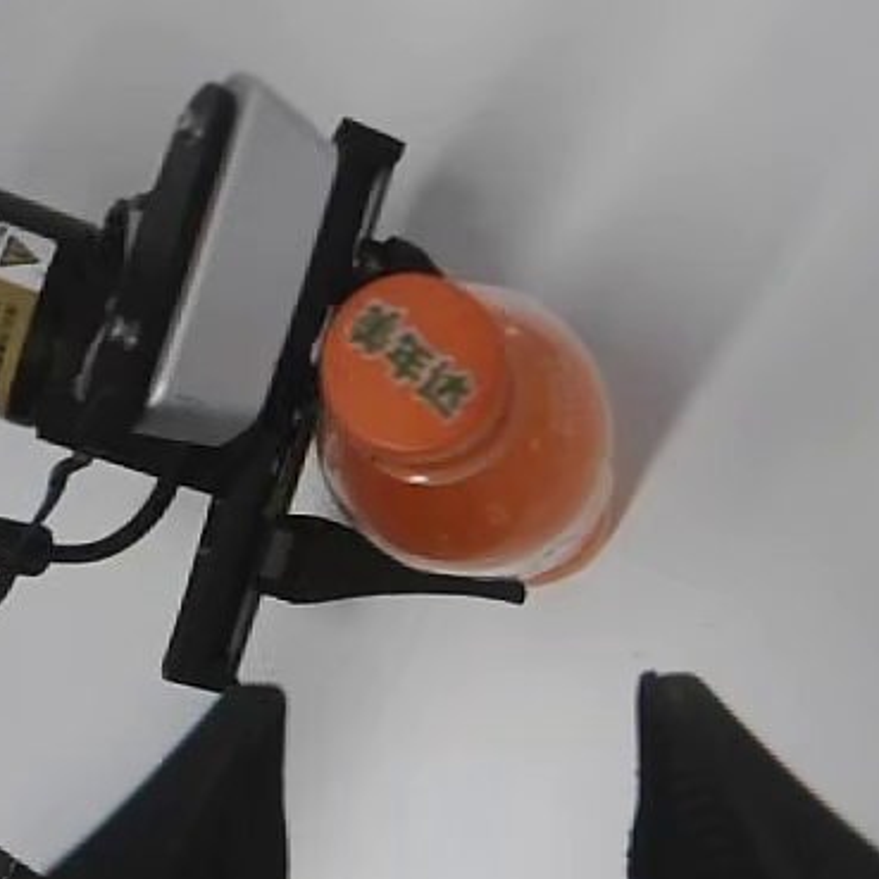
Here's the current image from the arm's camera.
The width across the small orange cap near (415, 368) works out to 2.9 centimetres.
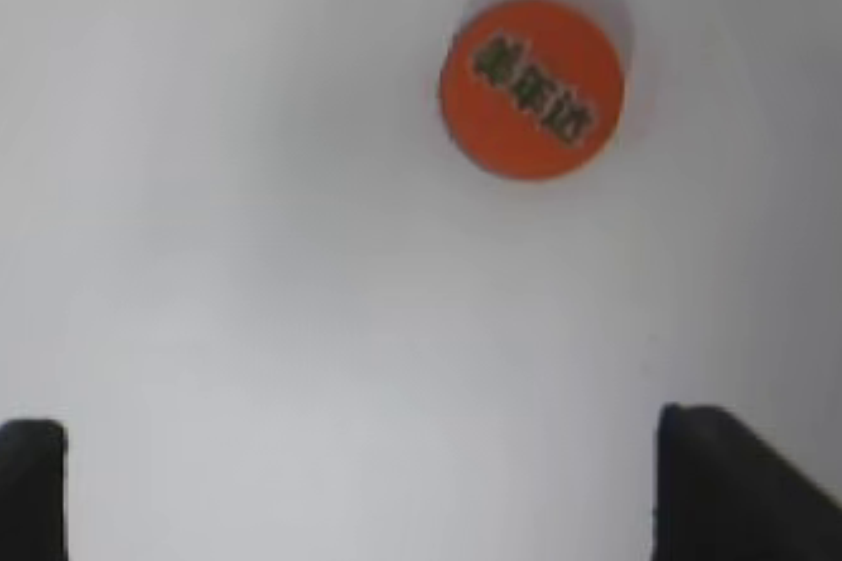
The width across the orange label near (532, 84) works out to 2.6 centimetres.
